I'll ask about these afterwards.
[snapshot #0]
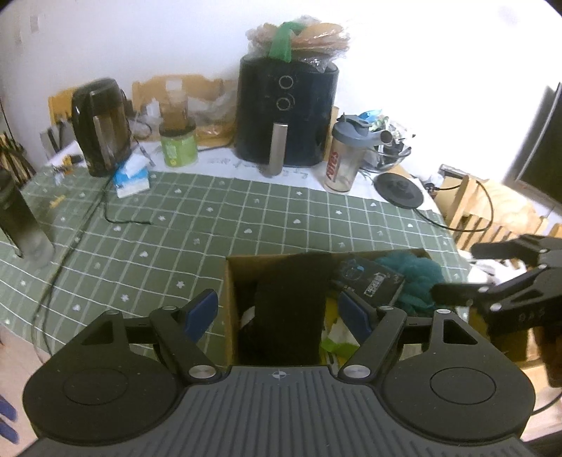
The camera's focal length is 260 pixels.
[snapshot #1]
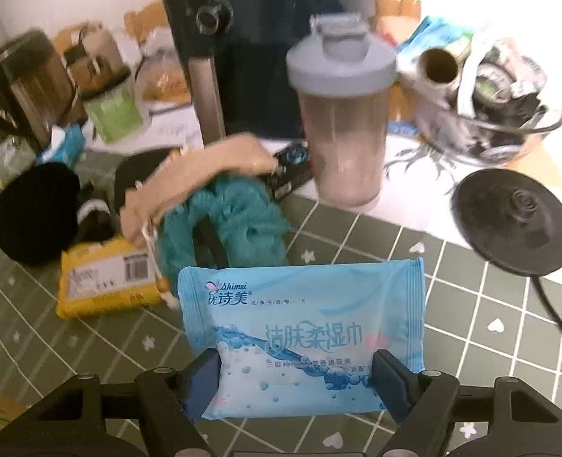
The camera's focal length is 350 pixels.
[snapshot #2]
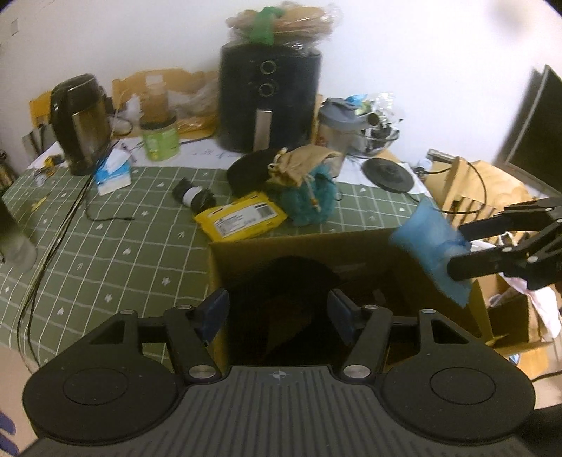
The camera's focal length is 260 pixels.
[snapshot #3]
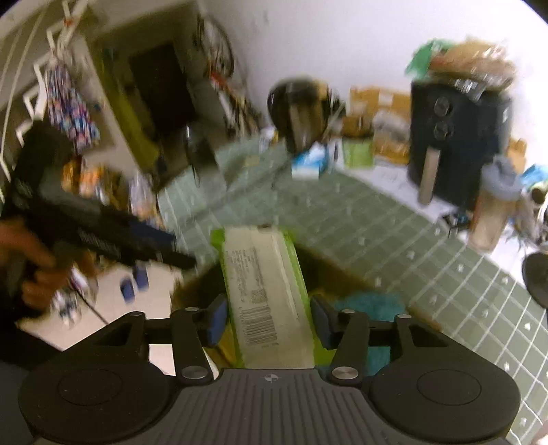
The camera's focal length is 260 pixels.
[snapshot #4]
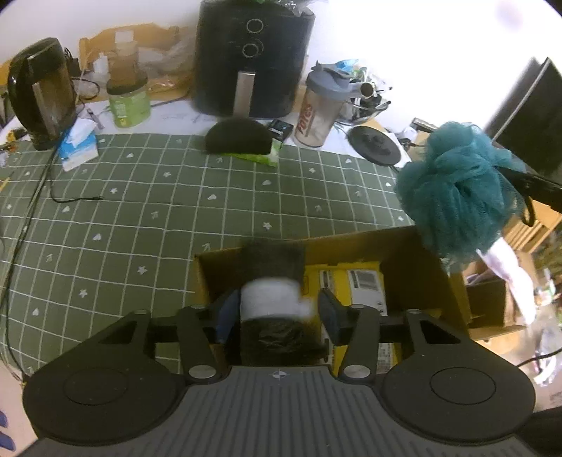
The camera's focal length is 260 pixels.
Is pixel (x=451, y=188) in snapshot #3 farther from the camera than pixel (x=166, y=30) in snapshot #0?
nope
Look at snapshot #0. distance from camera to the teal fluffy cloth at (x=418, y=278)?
approximately 239 millimetres
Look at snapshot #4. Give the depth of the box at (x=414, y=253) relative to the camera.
approximately 283 millimetres
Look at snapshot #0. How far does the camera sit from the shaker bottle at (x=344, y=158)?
approximately 538 millimetres
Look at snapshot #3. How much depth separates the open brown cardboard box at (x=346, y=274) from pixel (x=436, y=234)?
approximately 203 millimetres
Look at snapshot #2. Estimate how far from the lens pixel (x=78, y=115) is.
approximately 434 millimetres
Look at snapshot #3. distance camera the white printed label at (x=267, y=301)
approximately 133 millimetres
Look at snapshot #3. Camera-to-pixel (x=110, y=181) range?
approximately 1577 millimetres
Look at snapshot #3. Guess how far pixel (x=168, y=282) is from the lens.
approximately 1559 millimetres
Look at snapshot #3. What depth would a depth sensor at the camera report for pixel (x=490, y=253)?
approximately 372 millimetres
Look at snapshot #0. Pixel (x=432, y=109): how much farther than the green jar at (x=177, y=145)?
approximately 198 millimetres
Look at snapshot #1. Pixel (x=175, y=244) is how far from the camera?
approximately 245 millimetres
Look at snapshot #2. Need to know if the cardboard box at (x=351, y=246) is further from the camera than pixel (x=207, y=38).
nope
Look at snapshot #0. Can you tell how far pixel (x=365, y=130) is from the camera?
approximately 484 millimetres
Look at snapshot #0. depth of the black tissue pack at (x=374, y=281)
approximately 242 millimetres
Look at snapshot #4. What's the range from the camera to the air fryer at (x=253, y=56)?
approximately 411 millimetres
